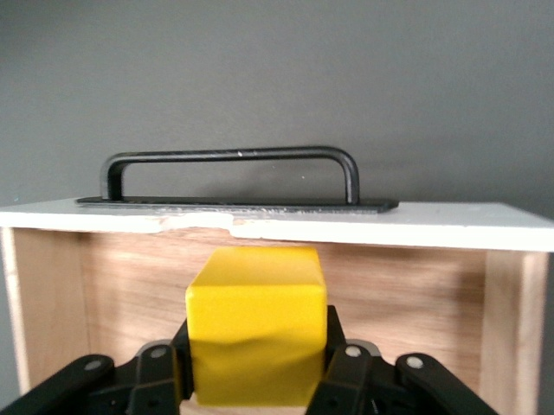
block in frame:
Yes.
farther from camera (the handle vs the surface at (74,151)):
The surface at (74,151).
distance from camera to the surface at (507,176):
27 cm.
